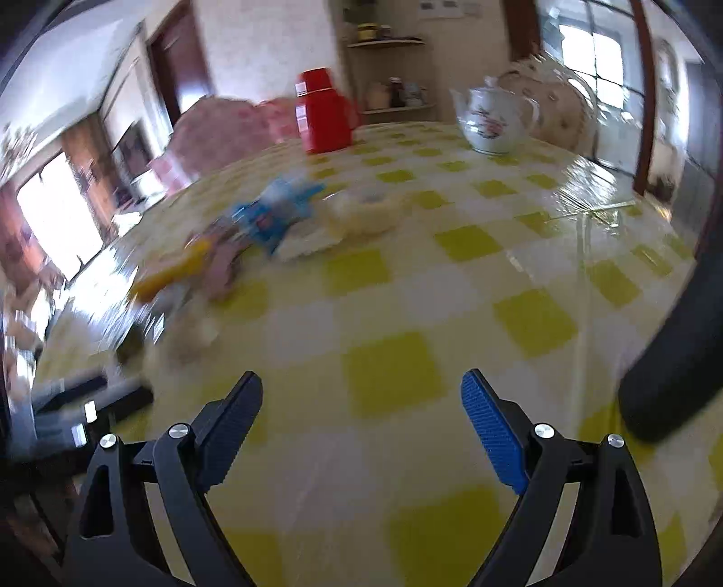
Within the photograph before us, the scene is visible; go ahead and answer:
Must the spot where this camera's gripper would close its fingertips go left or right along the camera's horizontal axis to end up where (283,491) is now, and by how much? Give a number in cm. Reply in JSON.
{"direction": "left", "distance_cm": 4.5}

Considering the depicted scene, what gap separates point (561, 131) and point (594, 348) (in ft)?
3.84

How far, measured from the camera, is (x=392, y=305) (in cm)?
21.2

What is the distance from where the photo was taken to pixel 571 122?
71.6 cm

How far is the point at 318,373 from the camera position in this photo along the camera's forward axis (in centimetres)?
17.8

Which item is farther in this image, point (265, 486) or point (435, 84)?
point (435, 84)

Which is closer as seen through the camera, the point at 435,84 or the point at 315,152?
the point at 315,152

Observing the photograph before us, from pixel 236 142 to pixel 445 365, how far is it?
53.41 inches

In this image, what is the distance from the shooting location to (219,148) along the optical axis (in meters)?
1.04

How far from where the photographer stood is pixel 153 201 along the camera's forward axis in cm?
243.0

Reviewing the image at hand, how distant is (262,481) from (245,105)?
5.062ft

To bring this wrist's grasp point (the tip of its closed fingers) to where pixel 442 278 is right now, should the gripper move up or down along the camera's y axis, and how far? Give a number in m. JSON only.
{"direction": "up", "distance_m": 0.054}

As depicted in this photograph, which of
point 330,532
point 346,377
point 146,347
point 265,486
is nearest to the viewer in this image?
point 330,532

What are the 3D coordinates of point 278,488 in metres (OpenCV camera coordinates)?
(-0.047, 0.104, 0.124)

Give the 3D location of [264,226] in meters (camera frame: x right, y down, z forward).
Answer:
(-0.106, -0.079, 0.279)

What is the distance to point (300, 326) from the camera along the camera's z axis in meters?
0.21

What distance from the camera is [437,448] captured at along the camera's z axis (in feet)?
0.43

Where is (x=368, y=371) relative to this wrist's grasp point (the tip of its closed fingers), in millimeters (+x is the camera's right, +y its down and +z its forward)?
(3, 9, 44)

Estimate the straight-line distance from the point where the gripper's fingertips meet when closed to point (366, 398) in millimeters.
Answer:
38

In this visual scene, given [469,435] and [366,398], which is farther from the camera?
[366,398]

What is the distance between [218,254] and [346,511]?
0.27m

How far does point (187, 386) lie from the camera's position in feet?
0.60

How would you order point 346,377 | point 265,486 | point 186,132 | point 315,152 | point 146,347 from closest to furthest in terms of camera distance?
point 265,486 → point 346,377 → point 146,347 → point 315,152 → point 186,132

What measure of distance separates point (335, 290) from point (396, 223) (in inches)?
4.47

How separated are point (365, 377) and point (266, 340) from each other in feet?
0.28

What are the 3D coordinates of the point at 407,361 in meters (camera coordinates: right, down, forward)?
(0.028, 0.039, 0.173)

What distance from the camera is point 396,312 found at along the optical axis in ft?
0.68
